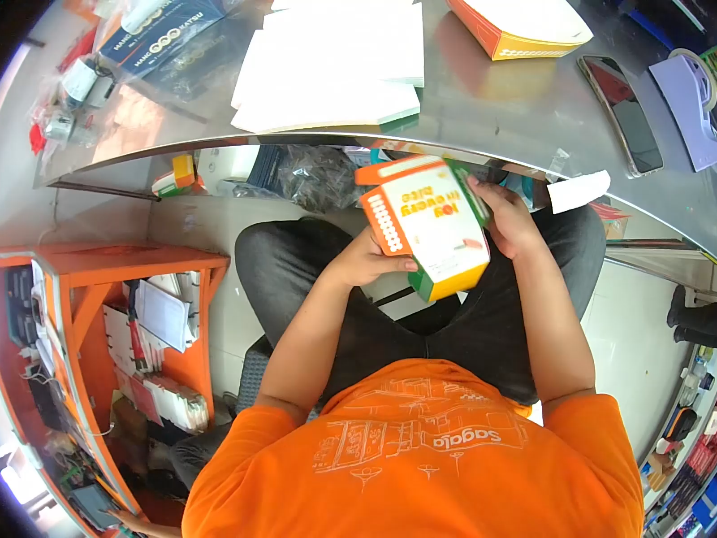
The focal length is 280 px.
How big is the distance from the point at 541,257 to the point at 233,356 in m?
1.358

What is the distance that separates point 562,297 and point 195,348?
49.43 inches

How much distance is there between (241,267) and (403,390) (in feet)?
1.232

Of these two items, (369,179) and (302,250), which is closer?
(369,179)

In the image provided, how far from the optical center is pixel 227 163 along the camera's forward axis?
0.862 metres

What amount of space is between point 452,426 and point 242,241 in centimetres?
48.2

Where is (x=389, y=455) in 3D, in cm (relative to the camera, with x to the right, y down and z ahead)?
(2.8, 18.7, 22.8)

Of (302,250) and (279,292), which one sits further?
(302,250)

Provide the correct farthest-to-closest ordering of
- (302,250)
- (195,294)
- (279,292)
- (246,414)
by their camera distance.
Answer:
(195,294) > (302,250) > (279,292) > (246,414)

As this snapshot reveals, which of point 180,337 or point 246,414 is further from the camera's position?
point 180,337

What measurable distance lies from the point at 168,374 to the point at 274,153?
1170 millimetres

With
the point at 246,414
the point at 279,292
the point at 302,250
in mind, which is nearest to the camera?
the point at 246,414

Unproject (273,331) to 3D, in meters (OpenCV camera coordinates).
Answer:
(-0.164, 0.119, 0.502)

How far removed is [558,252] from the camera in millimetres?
360

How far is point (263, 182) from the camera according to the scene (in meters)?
0.925

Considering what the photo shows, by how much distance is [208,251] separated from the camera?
1.228 meters

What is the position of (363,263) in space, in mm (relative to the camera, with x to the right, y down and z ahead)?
(7, -7, 389)

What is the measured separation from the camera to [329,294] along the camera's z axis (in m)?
0.404

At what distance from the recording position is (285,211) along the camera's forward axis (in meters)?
1.289

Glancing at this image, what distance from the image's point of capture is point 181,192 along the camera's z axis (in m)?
1.146

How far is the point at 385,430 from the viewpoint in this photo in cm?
26.8

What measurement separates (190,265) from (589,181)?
1453 mm

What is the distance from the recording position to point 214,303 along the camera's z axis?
43.66 inches
